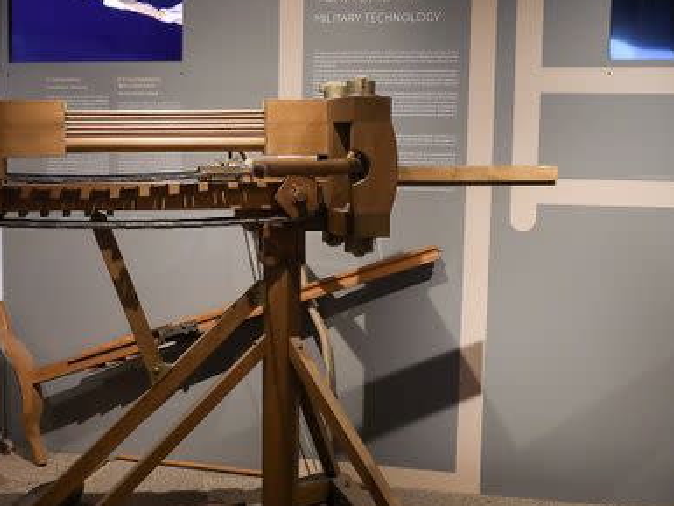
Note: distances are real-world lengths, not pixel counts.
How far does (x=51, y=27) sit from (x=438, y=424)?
2.21 metres

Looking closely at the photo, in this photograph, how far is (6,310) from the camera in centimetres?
482

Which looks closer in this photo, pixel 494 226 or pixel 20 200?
pixel 20 200

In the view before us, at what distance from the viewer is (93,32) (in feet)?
15.3

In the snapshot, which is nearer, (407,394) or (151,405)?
(151,405)

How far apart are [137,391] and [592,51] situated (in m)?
2.22

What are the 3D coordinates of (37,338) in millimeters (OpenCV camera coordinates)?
(-1255, 360, 4839)

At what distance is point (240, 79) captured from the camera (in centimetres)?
457

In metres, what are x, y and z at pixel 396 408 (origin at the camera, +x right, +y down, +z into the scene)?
(0.23, 0.60, 4.58)

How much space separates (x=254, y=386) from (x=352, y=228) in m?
1.56

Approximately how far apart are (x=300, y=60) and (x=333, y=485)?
1.60 m

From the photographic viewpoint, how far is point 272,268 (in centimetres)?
344

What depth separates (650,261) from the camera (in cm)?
437

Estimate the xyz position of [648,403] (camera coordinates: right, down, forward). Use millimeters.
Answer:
(1129, 549, 4412)

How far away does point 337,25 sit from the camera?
4.46m

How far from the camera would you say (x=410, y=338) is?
4.55 metres

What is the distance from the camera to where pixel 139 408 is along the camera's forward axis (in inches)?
137

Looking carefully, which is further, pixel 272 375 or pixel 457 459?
pixel 457 459

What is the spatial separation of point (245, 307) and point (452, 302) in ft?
3.95

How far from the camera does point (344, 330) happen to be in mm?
4592

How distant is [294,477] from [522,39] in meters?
1.83
